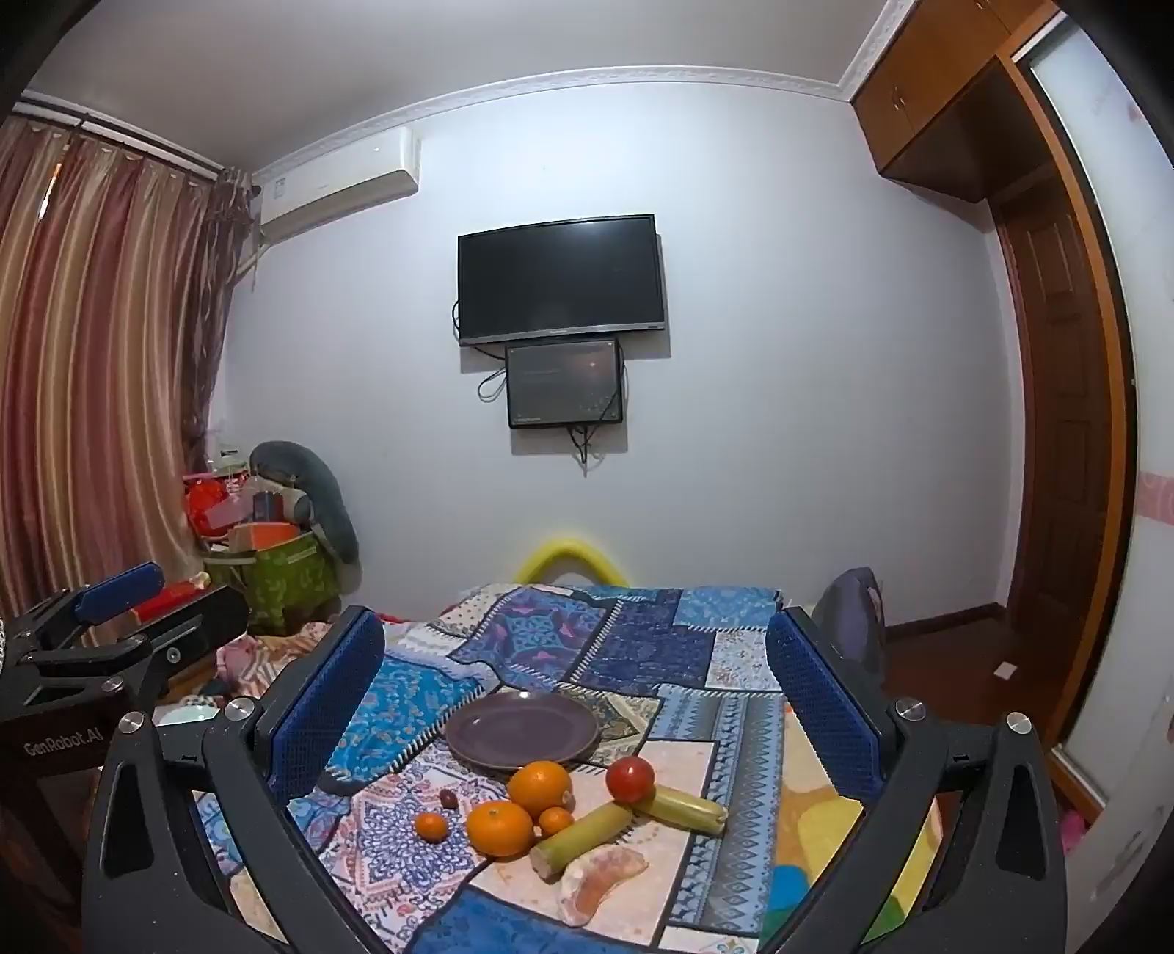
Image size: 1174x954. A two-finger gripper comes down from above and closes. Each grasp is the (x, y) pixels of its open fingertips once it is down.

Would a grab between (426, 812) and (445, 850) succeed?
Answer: Yes

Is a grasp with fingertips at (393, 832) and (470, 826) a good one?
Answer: No

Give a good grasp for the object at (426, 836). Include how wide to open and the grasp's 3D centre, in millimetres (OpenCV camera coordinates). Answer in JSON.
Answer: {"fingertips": [[418, 850], [448, 812]], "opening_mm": 63, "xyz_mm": [-138, 340, 338]}

